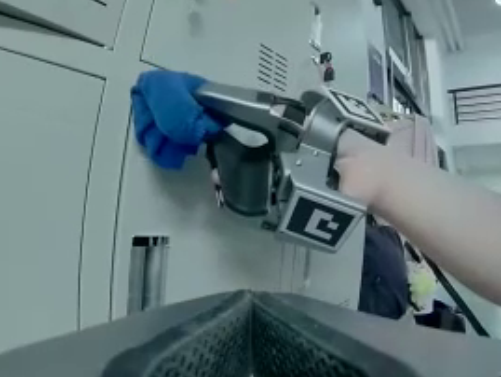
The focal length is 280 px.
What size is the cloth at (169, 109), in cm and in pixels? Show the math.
Actual span ≈ 8.7 cm
Edges: (152, 70), (190, 155)
Span in the image = sqrt((190 - 152)^2 + (155 - 70)^2) = 93 px
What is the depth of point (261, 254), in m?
0.393
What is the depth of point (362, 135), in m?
0.248
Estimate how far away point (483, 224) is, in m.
0.193
